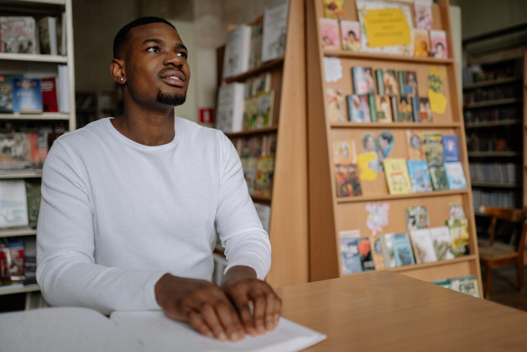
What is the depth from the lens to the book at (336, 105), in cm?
284.4
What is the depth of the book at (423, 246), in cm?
300.6
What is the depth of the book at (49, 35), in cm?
278.9
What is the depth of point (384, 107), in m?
2.947
